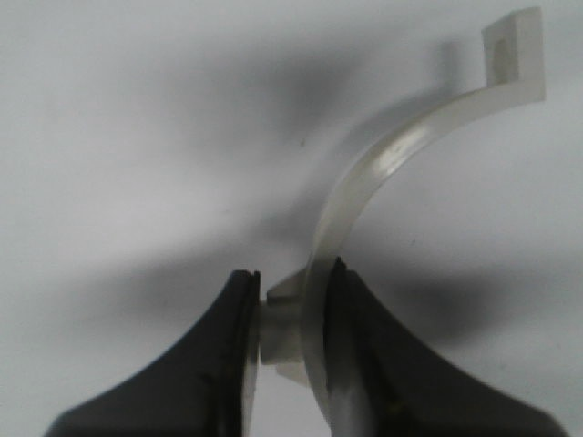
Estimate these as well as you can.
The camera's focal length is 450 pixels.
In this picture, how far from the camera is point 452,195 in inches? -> That's 6.3 in.
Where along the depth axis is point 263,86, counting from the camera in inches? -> Point 263,86 sits about 5.9 in away.
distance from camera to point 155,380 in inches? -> It's 2.7 in away.
